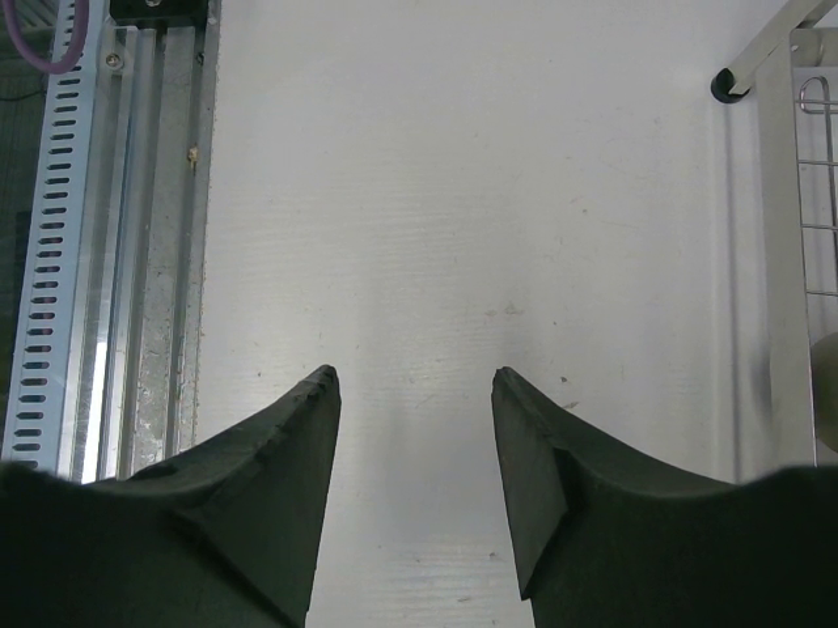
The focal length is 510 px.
(1) how far is the dish rack at x=790, y=62 off the gripper centerline, left or right in cm?
Solution: 20.0 right
(2) Determine if the end effector, advanced 50 cm along its pointing direction, would still be short of the dish rack at x=790, y=62. Yes or no?
Solution: No.
